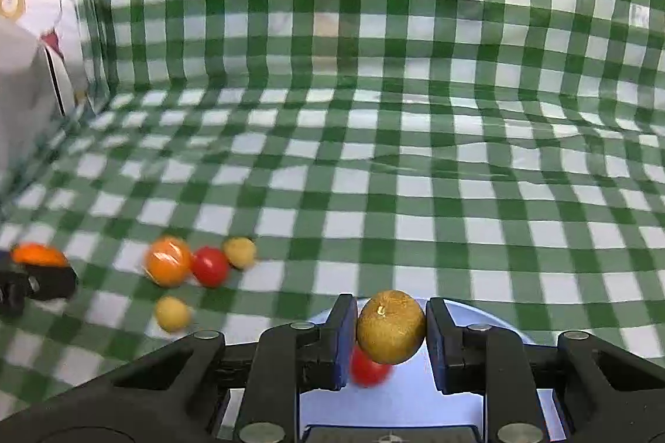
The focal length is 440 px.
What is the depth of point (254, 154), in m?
0.452
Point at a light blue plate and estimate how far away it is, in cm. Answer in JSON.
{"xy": [410, 399], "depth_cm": 25.8}
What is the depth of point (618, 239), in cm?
38.2
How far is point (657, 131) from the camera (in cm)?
53.7
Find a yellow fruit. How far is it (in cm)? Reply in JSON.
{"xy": [172, 315], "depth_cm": 27.7}
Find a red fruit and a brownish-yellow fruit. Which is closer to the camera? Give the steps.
Red fruit: at (208, 265), depth ≈ 31.7 cm
Brownish-yellow fruit: at (390, 323), depth ≈ 12.8 cm
Depths: 12.8 < 31.7
Closer to the camera: brownish-yellow fruit
